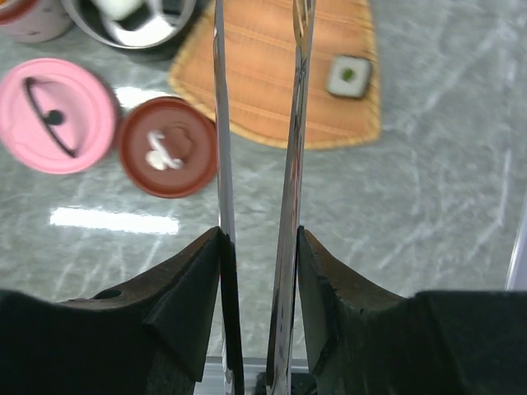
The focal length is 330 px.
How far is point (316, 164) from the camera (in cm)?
39.7
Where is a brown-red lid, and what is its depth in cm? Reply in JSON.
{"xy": [165, 139], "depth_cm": 35.8}
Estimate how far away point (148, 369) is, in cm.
6.6
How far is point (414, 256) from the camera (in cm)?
43.1
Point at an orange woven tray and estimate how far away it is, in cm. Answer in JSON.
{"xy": [258, 25], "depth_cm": 35.0}
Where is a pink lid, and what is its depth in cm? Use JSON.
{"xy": [58, 110], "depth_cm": 34.3}
